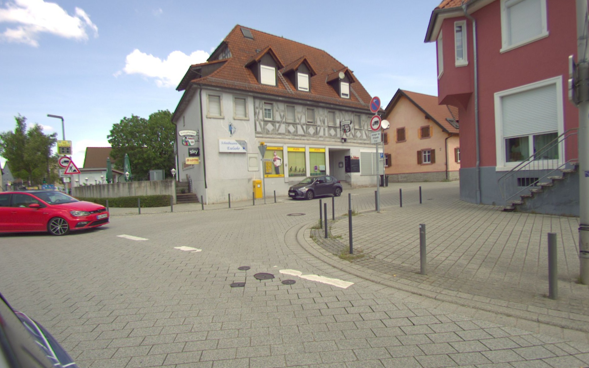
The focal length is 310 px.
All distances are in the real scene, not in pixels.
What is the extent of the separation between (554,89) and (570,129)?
142cm

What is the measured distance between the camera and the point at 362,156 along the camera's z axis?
2857cm

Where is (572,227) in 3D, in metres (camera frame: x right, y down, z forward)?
(6.40, 0.98, 7.29)

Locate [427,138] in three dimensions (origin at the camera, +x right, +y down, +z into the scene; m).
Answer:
(14.47, -4.85, 34.34)

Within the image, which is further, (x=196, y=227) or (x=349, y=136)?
(x=349, y=136)

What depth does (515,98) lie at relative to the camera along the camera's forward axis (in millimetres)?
11157

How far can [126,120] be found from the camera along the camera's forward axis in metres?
61.9

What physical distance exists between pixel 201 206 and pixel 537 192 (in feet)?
54.3

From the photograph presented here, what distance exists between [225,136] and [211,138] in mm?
961

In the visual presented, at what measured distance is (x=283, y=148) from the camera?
23408 mm

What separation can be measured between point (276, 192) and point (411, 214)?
515 inches

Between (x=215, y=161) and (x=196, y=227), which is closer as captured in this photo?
(x=196, y=227)

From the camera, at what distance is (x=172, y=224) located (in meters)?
11.3

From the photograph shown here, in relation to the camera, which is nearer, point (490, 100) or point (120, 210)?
point (490, 100)

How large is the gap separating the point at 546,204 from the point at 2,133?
106 ft

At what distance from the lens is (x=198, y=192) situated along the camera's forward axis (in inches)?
838

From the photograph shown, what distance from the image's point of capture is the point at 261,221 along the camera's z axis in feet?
36.6

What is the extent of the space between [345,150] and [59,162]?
2079cm

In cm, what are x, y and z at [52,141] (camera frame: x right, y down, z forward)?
(-1506, -258, 1942)

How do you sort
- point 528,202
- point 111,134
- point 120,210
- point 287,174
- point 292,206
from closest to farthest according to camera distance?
point 528,202 < point 292,206 < point 120,210 < point 287,174 < point 111,134

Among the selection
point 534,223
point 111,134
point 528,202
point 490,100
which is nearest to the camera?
point 534,223

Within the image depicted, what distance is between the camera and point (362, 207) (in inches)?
572

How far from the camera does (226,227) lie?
32.1 feet
